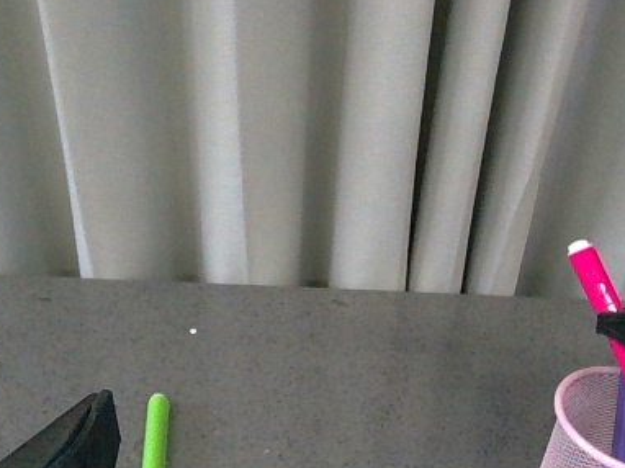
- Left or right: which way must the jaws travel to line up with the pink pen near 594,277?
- right
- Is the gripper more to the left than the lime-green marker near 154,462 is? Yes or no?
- no
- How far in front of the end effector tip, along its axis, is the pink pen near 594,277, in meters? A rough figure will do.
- 0.21 meters
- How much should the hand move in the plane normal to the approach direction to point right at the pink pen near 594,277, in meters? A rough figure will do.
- 0.13 meters to the right; 0.09 meters down
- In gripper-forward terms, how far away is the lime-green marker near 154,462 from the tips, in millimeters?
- 242 millimeters
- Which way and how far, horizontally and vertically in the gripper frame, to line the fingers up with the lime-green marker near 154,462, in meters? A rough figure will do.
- 0.12 meters to the left; 0.25 meters down
